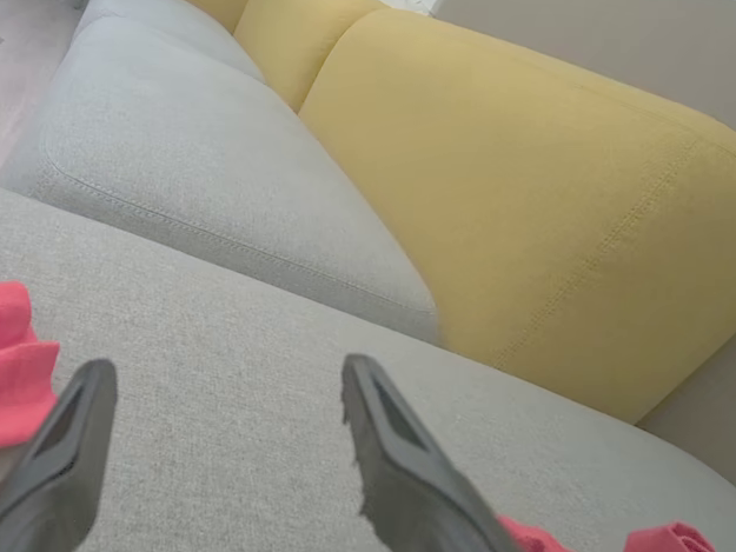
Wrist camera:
Now find how far the yellow back cushion at column 530, row 170 is from the surface at column 110, row 2.

Estimated: 1404 mm.

Give the depth of the surface at column 567, row 221 relative to the camera.

Looks like 763 mm.

Quick one: how much further out is the surface at column 15, row 97 than the yellow back cushion at column 530, row 170?

680 mm behind.

